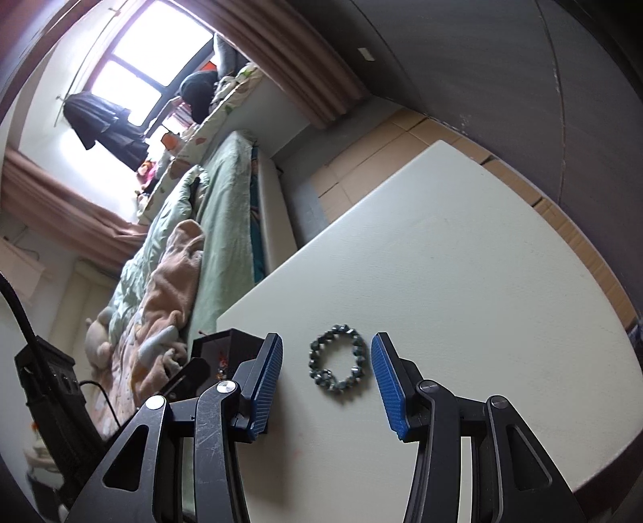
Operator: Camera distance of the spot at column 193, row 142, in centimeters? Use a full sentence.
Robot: The z-distance from the camera to the spot at column 193, row 142 is 130.2 centimeters.
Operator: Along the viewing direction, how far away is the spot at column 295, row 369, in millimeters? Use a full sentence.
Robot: In this image, the depth of the spot at column 295, row 369 is roughly 247 millimeters.
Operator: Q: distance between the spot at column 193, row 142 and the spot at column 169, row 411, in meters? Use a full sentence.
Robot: The spot at column 193, row 142 and the spot at column 169, row 411 are 1.763 meters apart.
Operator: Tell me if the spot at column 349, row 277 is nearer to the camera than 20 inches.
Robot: Yes.
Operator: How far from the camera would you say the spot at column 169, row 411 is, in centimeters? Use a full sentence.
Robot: Measured from the camera, the spot at column 169, row 411 is 6.4 centimeters away.
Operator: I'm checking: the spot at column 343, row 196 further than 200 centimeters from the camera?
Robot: No.
